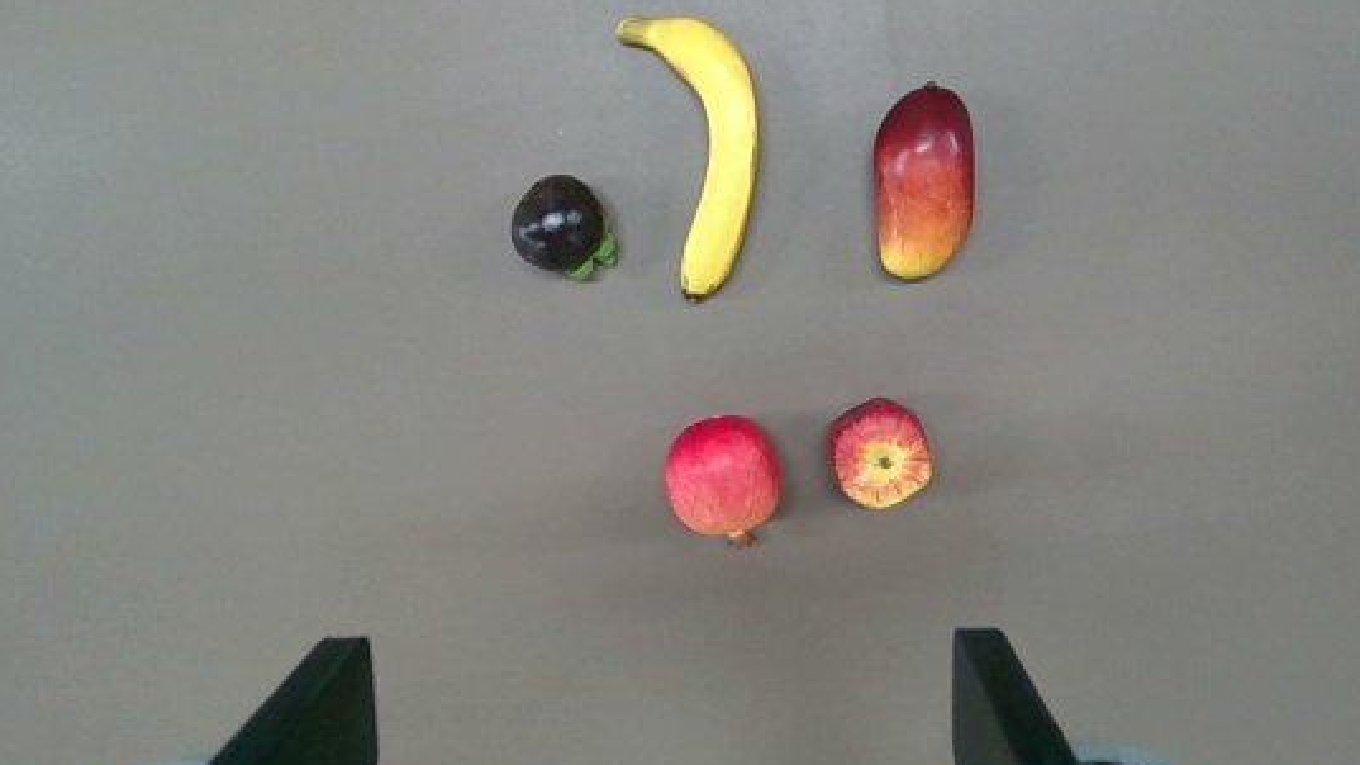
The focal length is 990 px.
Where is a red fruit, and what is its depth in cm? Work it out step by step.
Pixel: (720, 474)
Endpoints: (723, 416), (723, 535)
Apparent span = 535 - 416 = 119 px
True span ≈ 7.5 cm
Depth = focal length * true span / apparent span = 990 * 7.5 / 119 = 62.4 cm
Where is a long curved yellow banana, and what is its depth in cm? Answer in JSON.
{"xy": [692, 46], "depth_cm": 63.4}
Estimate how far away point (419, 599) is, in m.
0.707
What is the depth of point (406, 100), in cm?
67.2
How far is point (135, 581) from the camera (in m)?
0.718
